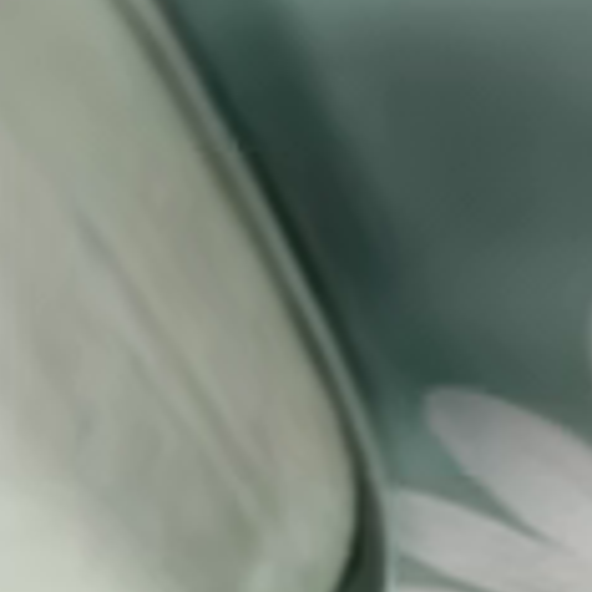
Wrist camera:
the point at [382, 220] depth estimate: 4.7in
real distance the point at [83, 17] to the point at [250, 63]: 0.6in
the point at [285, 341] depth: 5.3in
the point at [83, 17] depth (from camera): 4.5in
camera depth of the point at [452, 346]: 5.0in
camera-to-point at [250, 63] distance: 4.4in
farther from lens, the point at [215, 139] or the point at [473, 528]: the point at [473, 528]
